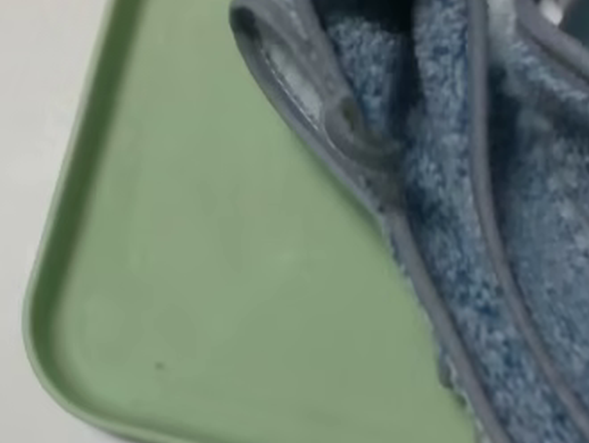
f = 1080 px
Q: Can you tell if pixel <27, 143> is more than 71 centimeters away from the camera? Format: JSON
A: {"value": false}
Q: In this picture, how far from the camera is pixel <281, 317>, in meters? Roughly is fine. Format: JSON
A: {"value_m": 0.33}
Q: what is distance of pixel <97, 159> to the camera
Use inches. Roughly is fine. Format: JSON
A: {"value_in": 14}
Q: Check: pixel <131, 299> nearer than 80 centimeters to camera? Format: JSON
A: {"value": true}
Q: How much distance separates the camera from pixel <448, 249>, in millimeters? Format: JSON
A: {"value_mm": 267}
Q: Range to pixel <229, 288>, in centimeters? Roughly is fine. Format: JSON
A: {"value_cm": 33}
